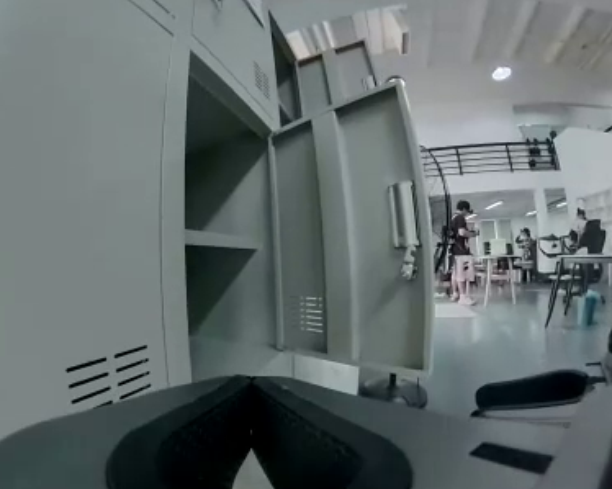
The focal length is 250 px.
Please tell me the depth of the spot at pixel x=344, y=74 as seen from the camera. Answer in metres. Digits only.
0.727
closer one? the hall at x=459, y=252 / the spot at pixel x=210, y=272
spot at pixel x=210, y=272
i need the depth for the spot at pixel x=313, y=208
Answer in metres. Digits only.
0.427
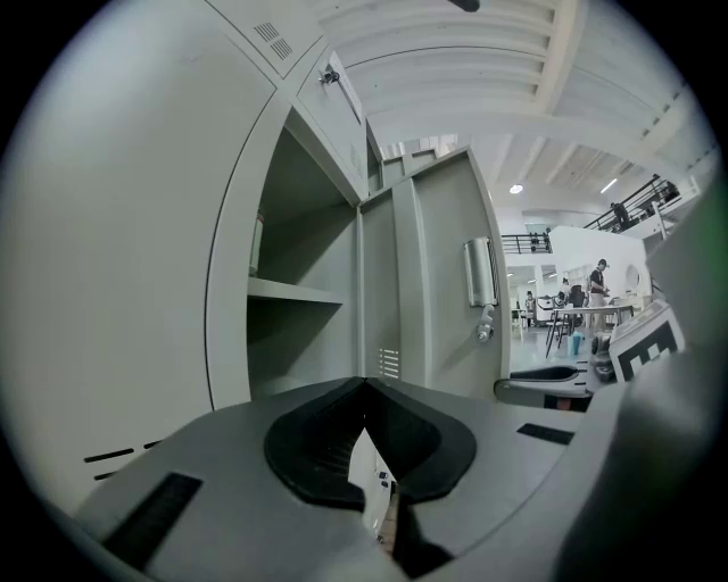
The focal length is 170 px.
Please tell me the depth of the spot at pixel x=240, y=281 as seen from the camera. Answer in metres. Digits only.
0.107
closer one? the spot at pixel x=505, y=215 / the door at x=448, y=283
door at x=448, y=283
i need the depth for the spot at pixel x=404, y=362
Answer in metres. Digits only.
0.281
